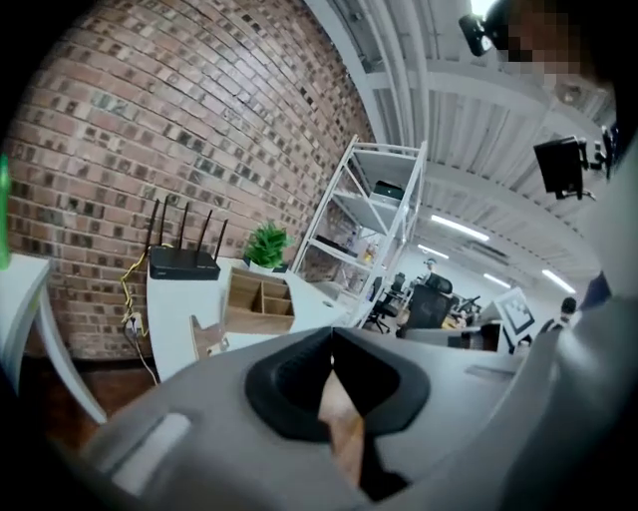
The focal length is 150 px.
1. So is the surface at column 244, row 231 further from the camera than 0.5 m, would you say?
A) No
B) Yes
B) Yes
2. What's the depth of the surface at column 293, row 196 in this frame?
A) 0.264 m
B) 0.926 m
C) 0.494 m
B) 0.926 m
3. Which is farther out, the surface at column 388, row 119 or the surface at column 393, row 194?
A) the surface at column 388, row 119
B) the surface at column 393, row 194
A) the surface at column 388, row 119
4. From the camera's point of view, is the surface at column 264, row 135 more than 0.32 m away?
A) Yes
B) No
A) Yes
